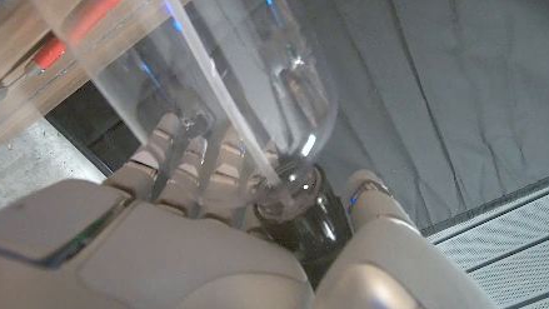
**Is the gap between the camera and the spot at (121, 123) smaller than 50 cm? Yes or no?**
No

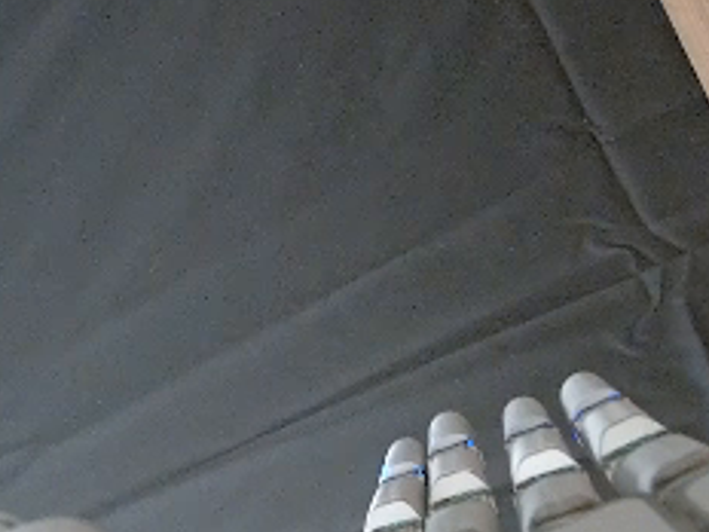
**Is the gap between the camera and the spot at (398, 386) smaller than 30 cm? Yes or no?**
No

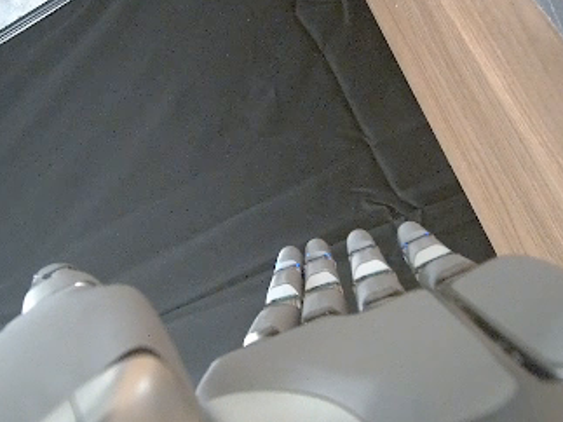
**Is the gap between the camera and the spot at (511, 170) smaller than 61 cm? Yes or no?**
Yes

